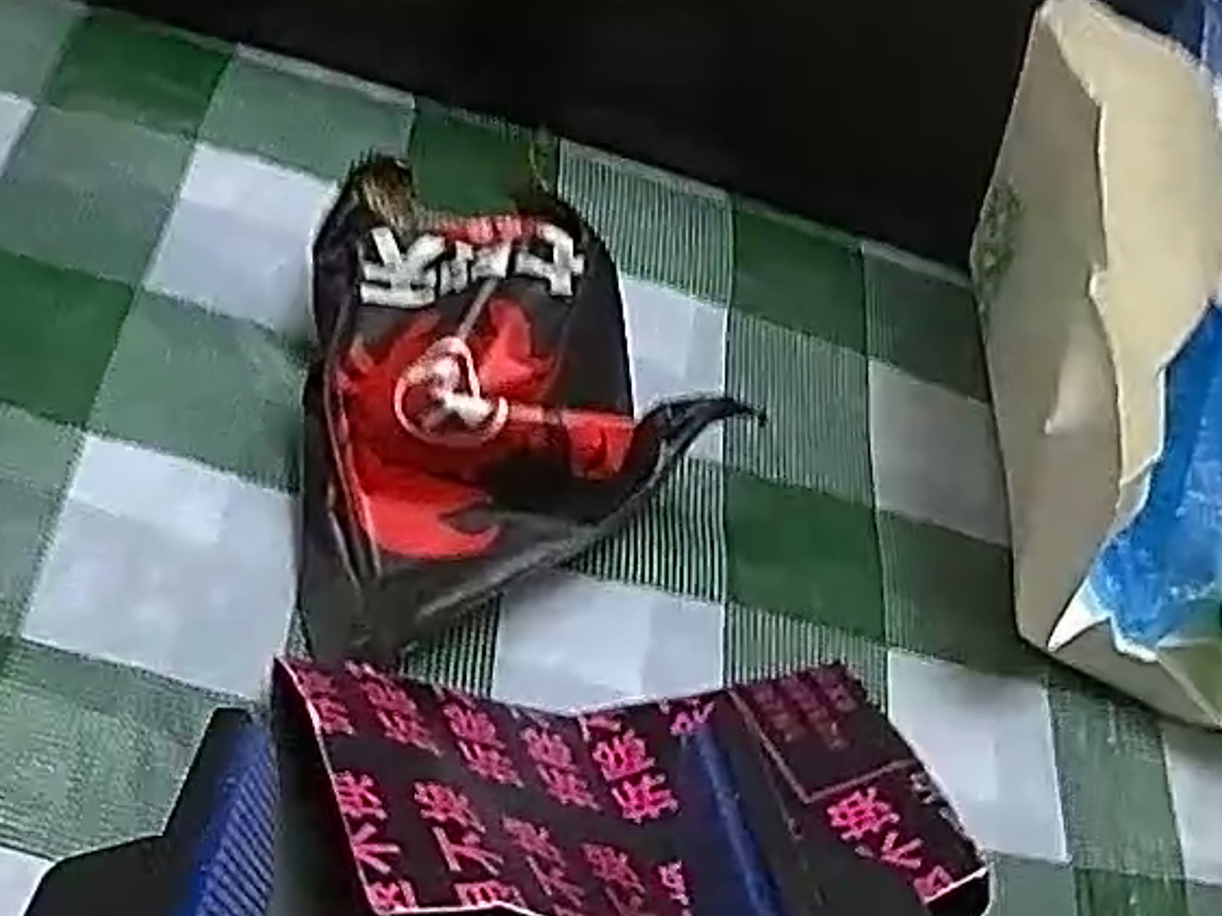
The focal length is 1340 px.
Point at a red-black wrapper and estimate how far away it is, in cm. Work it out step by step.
Location: (476, 439)
Edge pixels: (304, 503), (604, 245)
Span in pixels = sqrt((604 - 304)**2 + (503 - 245)**2) = 396 px
Real span ~ 5.3 cm
Depth = focal length * real span / span in pixels = 1340 * 5.3 / 396 = 17.9 cm
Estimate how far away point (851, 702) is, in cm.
16.8
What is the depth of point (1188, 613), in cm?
19.8
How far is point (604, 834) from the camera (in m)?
0.151
